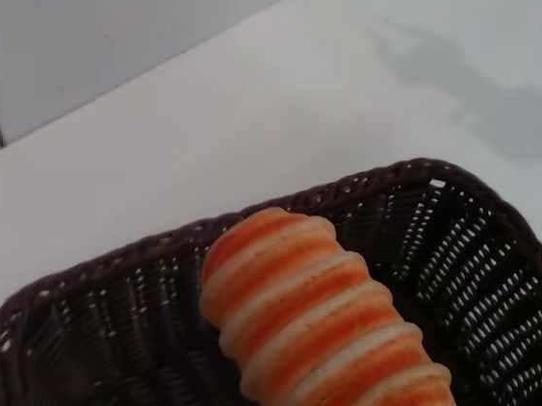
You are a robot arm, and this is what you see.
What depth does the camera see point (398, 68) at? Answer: Estimated at 59.0 cm.
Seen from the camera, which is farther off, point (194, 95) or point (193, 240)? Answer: That would be point (194, 95).
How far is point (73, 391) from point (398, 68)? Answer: The distance is about 42.2 cm.
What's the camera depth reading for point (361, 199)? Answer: I'd say 36.7 cm.
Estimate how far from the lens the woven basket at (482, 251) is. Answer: Close to 36.9 cm.
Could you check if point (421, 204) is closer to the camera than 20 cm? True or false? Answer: False
